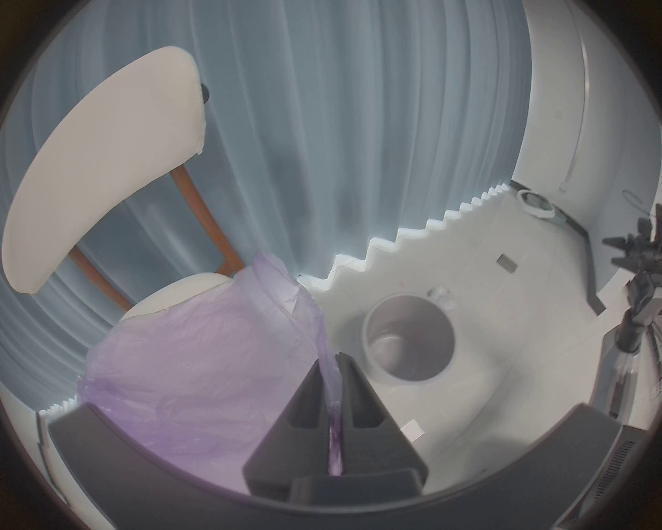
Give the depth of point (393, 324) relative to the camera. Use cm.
54.5 centimeters
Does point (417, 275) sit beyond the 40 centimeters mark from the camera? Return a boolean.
True
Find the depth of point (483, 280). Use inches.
27.1 inches
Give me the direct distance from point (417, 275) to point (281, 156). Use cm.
71.5 centimeters
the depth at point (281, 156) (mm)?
410 millimeters
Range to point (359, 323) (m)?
0.658 meters
